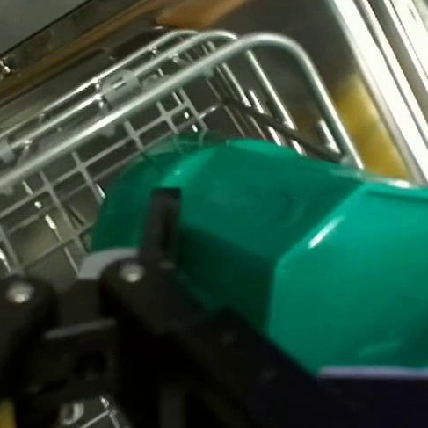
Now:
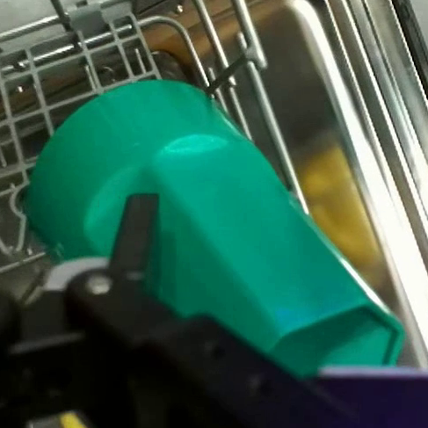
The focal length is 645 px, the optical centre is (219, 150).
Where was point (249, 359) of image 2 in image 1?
on the gripper
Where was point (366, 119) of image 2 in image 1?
[400, 78]
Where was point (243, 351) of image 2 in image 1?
on the gripper
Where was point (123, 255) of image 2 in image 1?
on the gripper
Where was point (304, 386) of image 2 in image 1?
on the gripper
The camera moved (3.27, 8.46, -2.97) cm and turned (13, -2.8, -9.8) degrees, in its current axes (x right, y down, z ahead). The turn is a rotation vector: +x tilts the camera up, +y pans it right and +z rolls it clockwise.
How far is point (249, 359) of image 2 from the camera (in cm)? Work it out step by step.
Same point in image 1: it moves with the camera, so can't triangulate
Depth ≈ 8.8 cm
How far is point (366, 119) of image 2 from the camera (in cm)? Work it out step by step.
Same point in image 1: (400, 78)
Lens distortion: small
Corrected for the turn = (400, 78) rotated by (-13, 2.8, 9.8) degrees = (433, 260)
Parallax in y = 260 − 119 = 141 px
Pixels from centre = 260 − 150 = 110 px
Depth = (focal length × move down − pixels from centre × move ahead) / parallax = (645 × 8.46 − 110 × (-2.97)) / 141 = (5456.7 − (-326.7)) / 141 = 5783.4 / 141 = 41.0 cm
